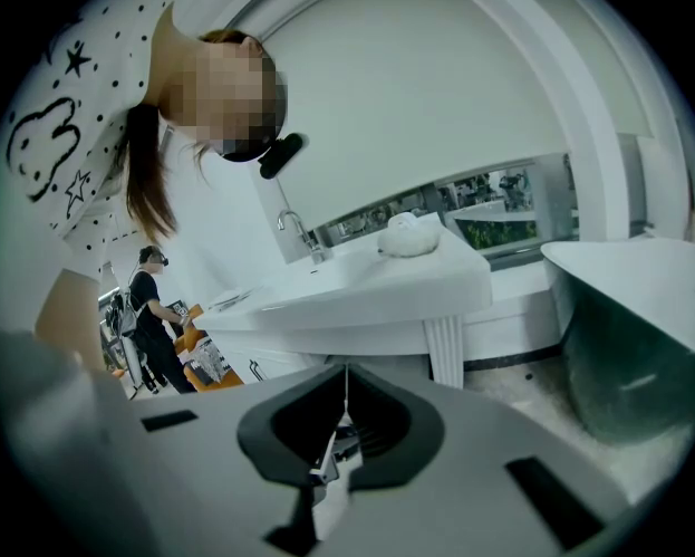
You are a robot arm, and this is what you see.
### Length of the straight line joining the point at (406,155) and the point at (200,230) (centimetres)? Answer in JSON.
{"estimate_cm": 168.1}

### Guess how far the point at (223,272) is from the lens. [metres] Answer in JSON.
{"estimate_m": 1.254}

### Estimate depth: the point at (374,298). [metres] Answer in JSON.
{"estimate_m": 0.186}

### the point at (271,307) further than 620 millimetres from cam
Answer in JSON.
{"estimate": false}

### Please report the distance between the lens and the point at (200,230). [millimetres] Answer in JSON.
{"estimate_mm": 1190}

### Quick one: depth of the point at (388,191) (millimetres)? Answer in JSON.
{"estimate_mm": 730}

